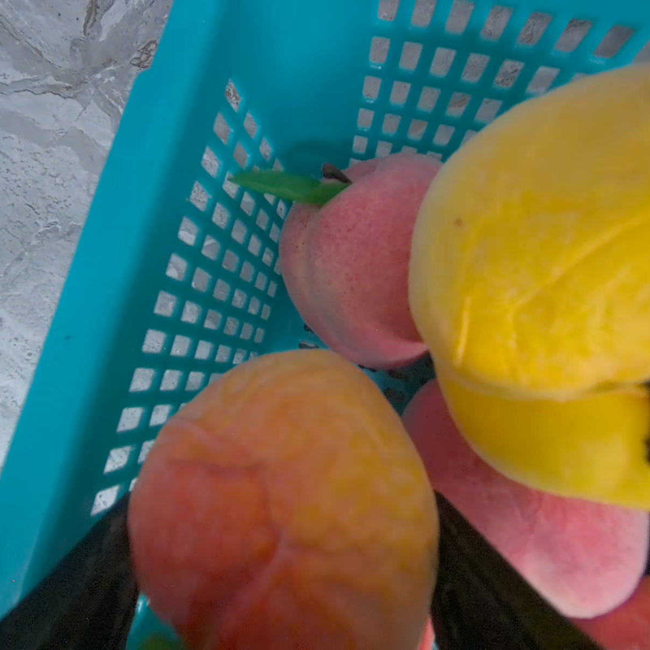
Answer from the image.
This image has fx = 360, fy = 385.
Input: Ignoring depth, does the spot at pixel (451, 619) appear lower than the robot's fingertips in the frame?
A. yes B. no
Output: A.
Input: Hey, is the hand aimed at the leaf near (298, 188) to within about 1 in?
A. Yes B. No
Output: B.
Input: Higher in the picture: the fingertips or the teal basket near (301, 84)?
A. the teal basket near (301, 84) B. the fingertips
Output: A.
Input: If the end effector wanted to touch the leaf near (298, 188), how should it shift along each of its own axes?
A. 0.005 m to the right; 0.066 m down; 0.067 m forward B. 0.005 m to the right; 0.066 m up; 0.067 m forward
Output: B.
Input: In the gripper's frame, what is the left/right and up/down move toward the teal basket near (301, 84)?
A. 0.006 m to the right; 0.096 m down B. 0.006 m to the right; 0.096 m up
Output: B.
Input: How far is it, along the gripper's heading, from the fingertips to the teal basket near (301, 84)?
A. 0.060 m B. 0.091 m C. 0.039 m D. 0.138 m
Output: B.
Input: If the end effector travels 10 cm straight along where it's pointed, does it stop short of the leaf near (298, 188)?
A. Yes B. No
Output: B.
